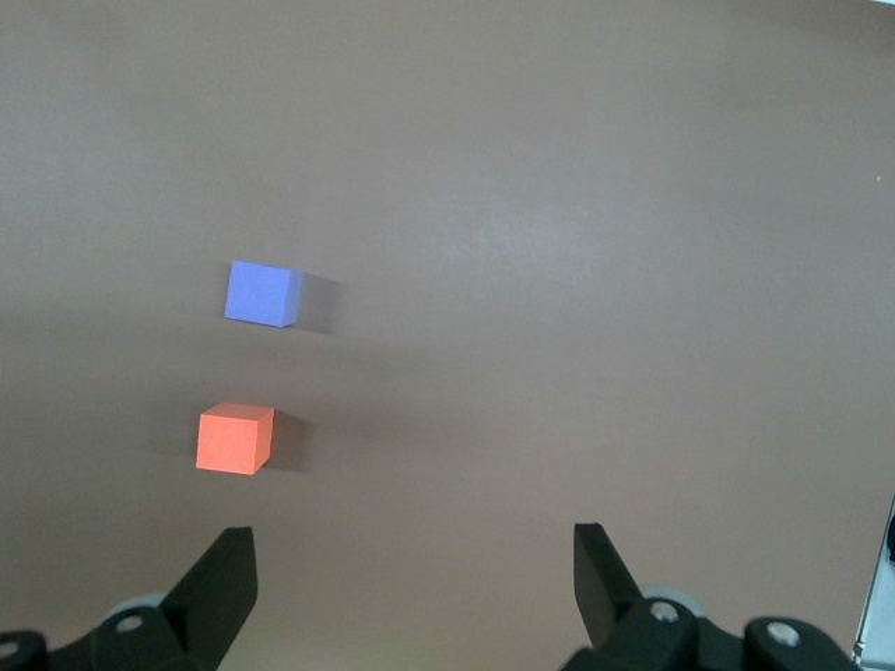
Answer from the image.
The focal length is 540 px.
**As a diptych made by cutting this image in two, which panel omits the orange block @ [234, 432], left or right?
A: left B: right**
B: right

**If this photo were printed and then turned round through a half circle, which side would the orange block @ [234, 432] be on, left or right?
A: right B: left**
A: right

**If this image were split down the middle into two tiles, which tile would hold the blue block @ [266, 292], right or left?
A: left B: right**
A: left

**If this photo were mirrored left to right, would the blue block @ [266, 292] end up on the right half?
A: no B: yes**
B: yes

